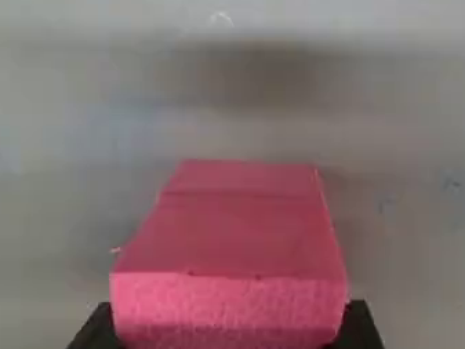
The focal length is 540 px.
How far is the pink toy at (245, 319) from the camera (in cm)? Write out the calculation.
Actual size ≈ 5.1 cm
Edge pixels: (114, 314), (338, 323)
Size in the image = √((338 − 114)² + (323 − 314)²) = 224 px
Depth = focal length × actual size ÷ size in the image = 540 × 5.1 ÷ 224 = 12.3 cm
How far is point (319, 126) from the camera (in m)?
0.243
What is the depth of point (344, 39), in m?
0.233
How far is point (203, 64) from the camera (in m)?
0.236
